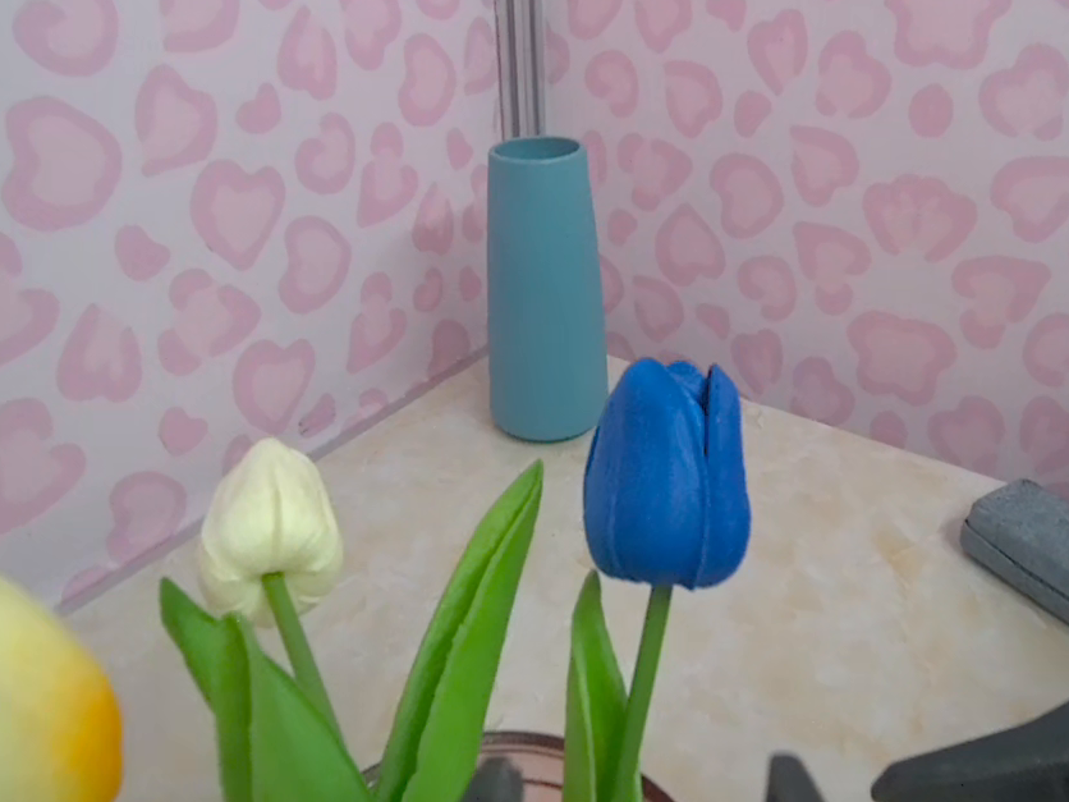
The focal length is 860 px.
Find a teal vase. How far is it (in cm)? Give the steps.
Position in the image: (542, 220)
Edges: (487, 291), (599, 287)
Apparent size = √((599 − 487)² + (291 − 287)²) = 112 px
Physical size ≈ 8.5 cm
Distance = focal length × physical size / apparent size = 860 × 8.5 / 112 = 65.3 cm
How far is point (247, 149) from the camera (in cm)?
61.0
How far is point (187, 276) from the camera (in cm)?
59.1
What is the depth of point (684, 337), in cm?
85.4
